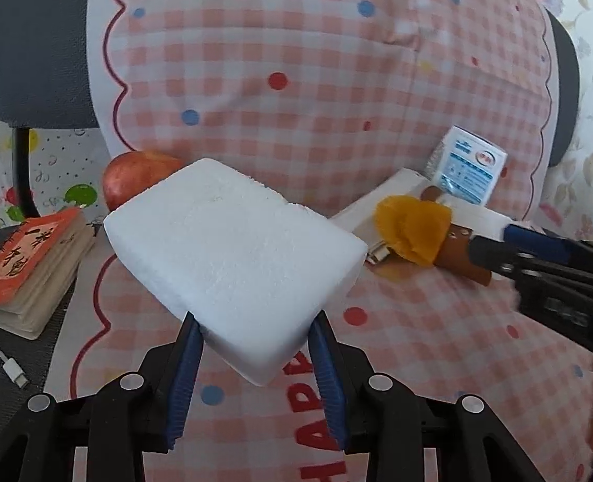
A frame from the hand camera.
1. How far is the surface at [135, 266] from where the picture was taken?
12.3 cm
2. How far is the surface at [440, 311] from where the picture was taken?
22.6 cm
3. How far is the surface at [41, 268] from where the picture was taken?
15.8 cm
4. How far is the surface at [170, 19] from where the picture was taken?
18.9 cm
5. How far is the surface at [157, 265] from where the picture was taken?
11.4 cm
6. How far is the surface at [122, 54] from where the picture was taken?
19.5 cm
